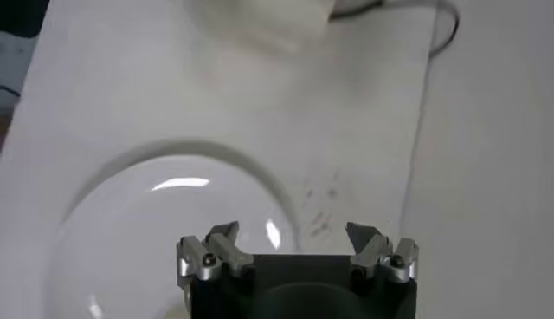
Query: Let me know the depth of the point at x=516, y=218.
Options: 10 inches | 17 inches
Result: 17 inches
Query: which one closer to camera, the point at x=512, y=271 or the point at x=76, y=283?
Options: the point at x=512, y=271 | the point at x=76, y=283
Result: the point at x=76, y=283
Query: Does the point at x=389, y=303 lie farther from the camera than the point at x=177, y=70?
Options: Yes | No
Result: No
